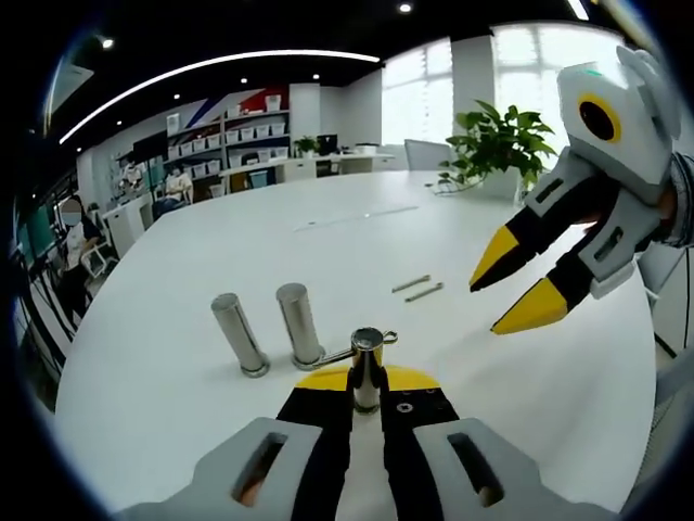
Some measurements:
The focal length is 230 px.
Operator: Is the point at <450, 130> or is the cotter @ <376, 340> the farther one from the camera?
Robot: The point at <450, 130>
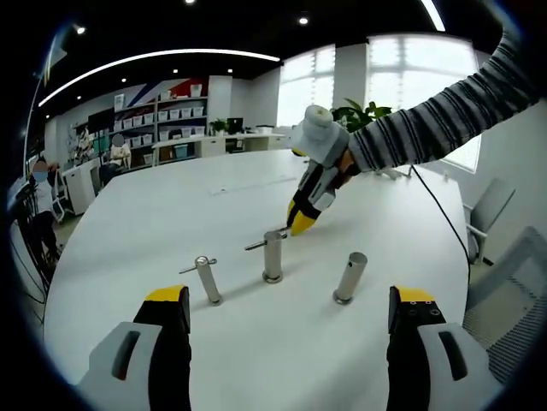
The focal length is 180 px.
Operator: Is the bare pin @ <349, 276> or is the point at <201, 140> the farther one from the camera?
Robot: The point at <201, 140>
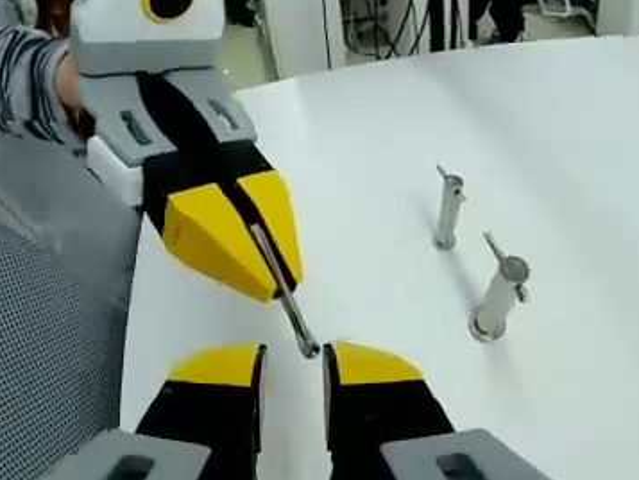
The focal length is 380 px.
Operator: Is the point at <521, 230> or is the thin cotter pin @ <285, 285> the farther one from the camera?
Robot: The point at <521, 230>
